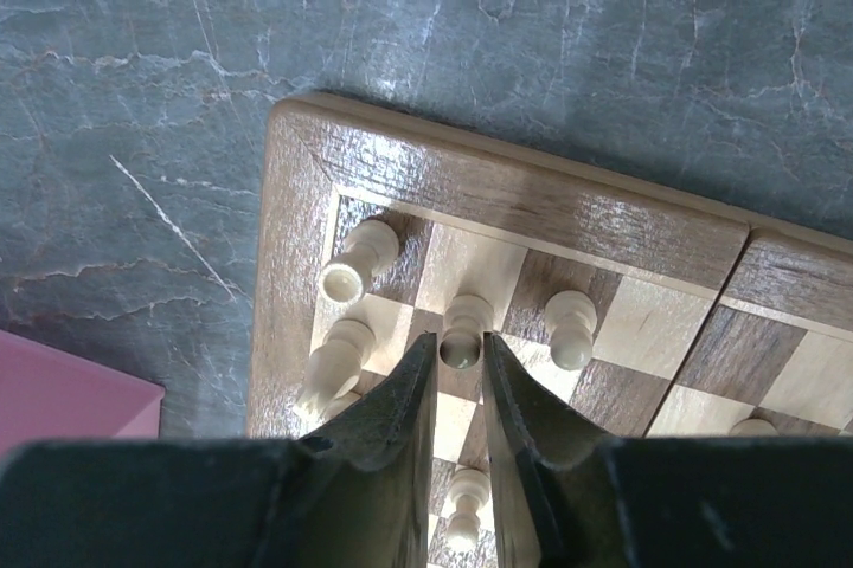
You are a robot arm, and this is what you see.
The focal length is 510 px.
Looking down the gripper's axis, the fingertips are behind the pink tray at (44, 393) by 1.9 cm.
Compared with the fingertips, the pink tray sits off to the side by 17.4 cm left.
